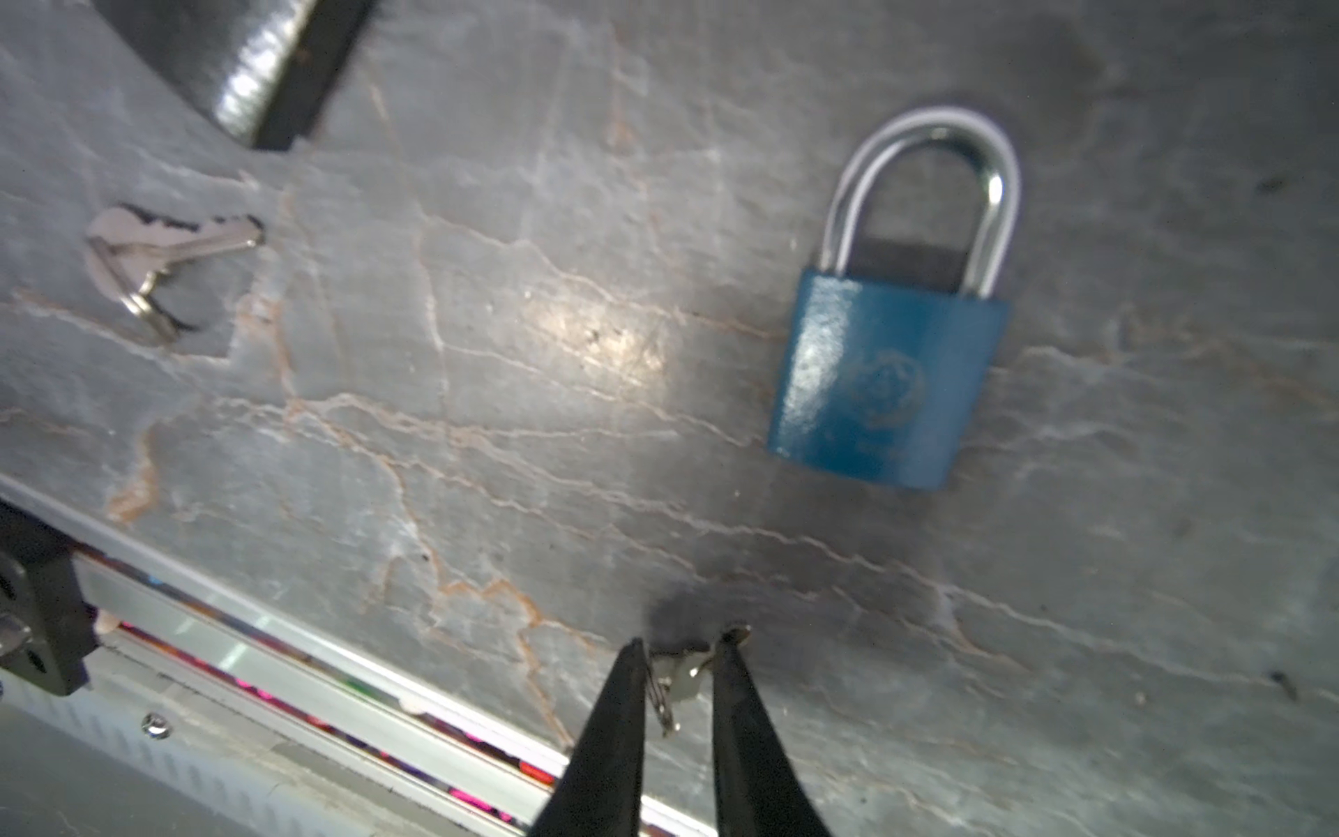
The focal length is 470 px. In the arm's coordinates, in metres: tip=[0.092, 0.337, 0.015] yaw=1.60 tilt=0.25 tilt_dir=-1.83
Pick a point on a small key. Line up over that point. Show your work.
Small key: at (676, 683)
Spot straight below the gripper: (677, 650)
Gap right in the image ≈ 0.001 m
Gap up in the image ≈ -0.009 m
Image right, in the arm's axes = (cos(yaw), sin(yaw)) = (cos(1.60), sin(1.60)) = (-0.029, 1.000)
Image up, in the arm's axes = (-sin(yaw), cos(yaw)) = (-1.000, -0.029)
Move = gap right × image right + gap up × image up = 0.001 × (-0.029, 1.000) + (-0.009) × (-1.000, -0.029) = (0.009, 0.001) m
New position = tip + move = (0.092, 0.337) + (0.009, 0.001) = (0.101, 0.338) m
Distance to move = √(0.009² + 0.001²) = 0.009 m
Lined up to begin with (within 0.02 m)? 0.009 < 0.02, so yes
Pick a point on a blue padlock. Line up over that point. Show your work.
Blue padlock: at (890, 378)
Spot straight below the gripper: (677, 650)
Gap right in the image ≈ 0.031 m
Gap up in the image ≈ 0.062 m
Image right, in the arm's axes = (cos(yaw), sin(yaw)) = (cos(1.60), sin(1.60)) = (-0.029, 1.000)
Image up, in the arm's axes = (-sin(yaw), cos(yaw)) = (-1.000, -0.029)
Move = gap right × image right + gap up × image up = 0.031 × (-0.029, 1.000) + 0.062 × (-1.000, -0.029) = (-0.063, 0.029) m
New position = tip + move = (0.092, 0.337) + (-0.063, 0.029) = (0.029, 0.366) m
Distance to move = √((-0.063)² + 0.029²) = 0.069 m
Lined up to begin with (within 0.02 m)? 0.069 ≥ 0.02, so no
